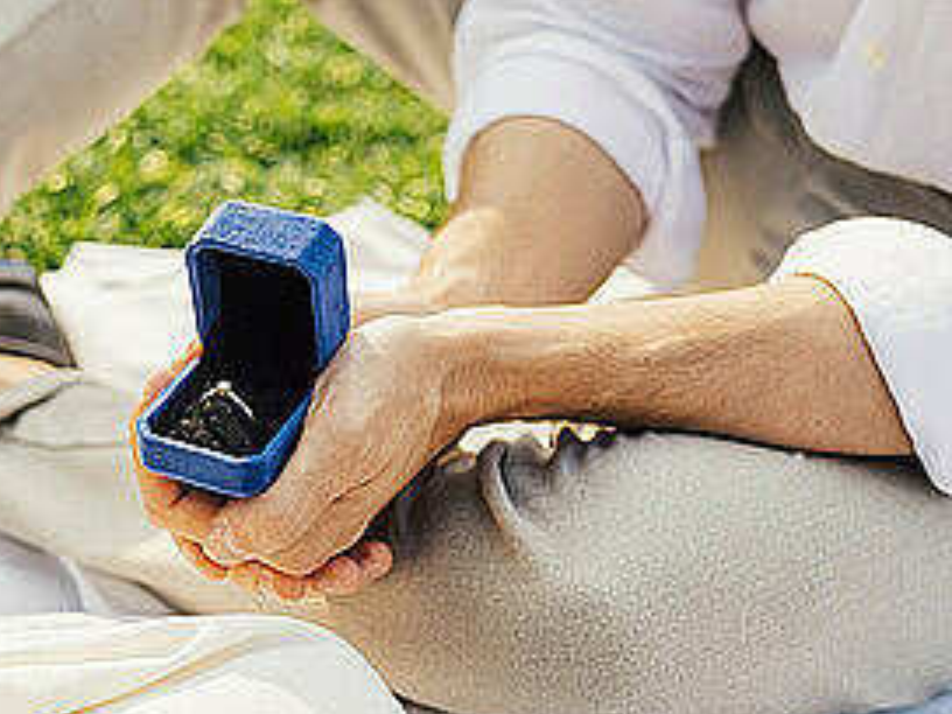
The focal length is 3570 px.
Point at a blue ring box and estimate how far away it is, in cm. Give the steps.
Pixel: (253, 341)
Endpoints: (204, 488), (295, 211)
Size in the image = √((295 − 204)² + (488 − 211)²) = 292 px
Actual size ≈ 9.5 cm
Depth = focal length × actual size / size in the image = 3570 × 9.5 / 292 = 116.1 cm
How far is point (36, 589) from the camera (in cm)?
139.8
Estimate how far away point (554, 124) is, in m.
1.379
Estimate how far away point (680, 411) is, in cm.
123.2
